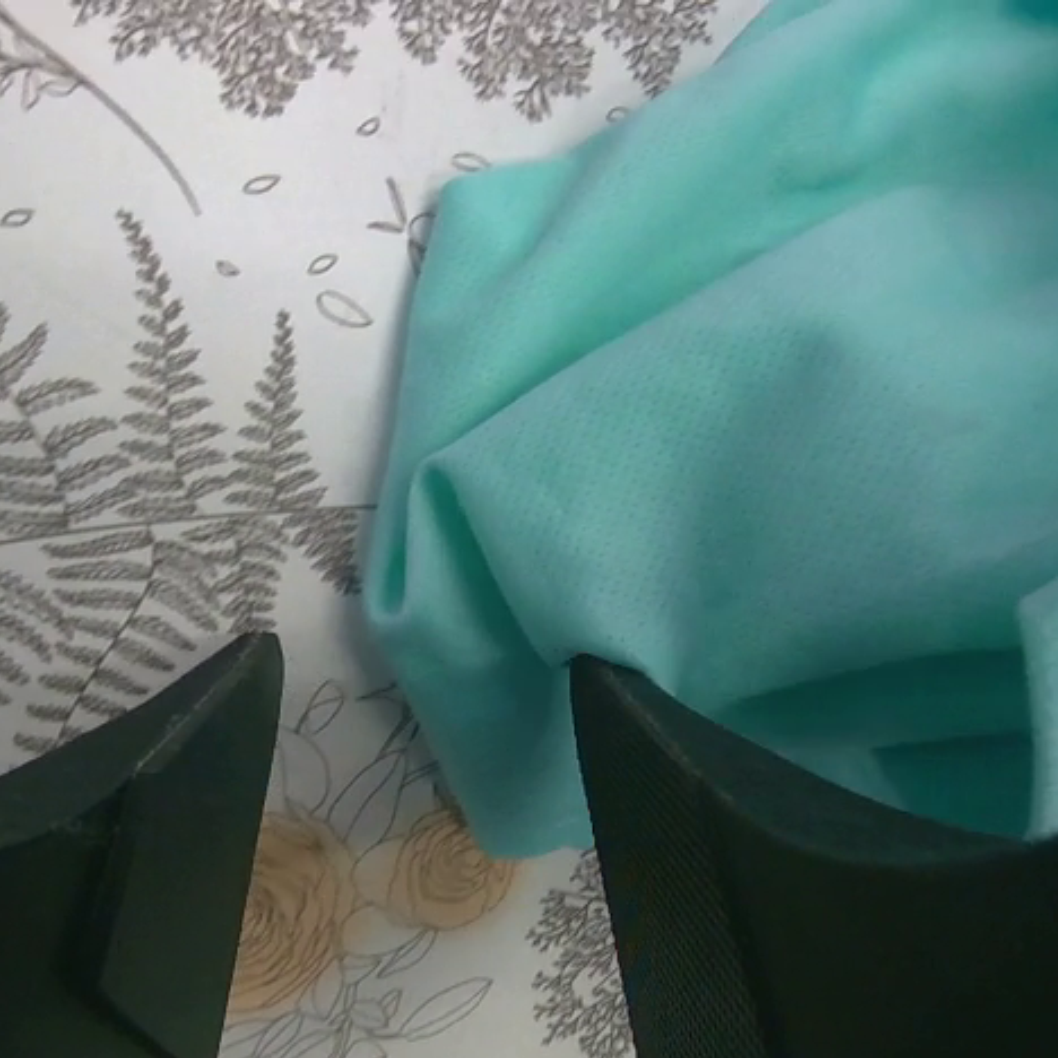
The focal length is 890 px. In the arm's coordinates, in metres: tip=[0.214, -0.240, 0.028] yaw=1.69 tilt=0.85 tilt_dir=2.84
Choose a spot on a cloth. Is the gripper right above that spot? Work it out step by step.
Cloth: at (783, 394)
Where the gripper would land: (417, 658)
Offset right in the image: about 0.044 m
Offset up in the image: about 0.044 m
Image right, in the arm's axes = (cos(yaw), sin(yaw)) = (cos(1.69), sin(1.69)) = (-0.119, 0.993)
Image up, in the arm's axes = (-sin(yaw), cos(yaw)) = (-0.993, -0.119)
Move = offset right * image right + offset up * image up = 0.044 * (-0.119, 0.993) + 0.044 * (-0.993, -0.119) = (-0.049, 0.038) m
New position = tip + move = (0.214, -0.240) + (-0.049, 0.038) = (0.165, -0.202) m
Length of the move = sqrt((-0.049)^2 + 0.038^2) = 0.062 m
Lined up (within 0.02 m)? 0.062 >= 0.02, so no
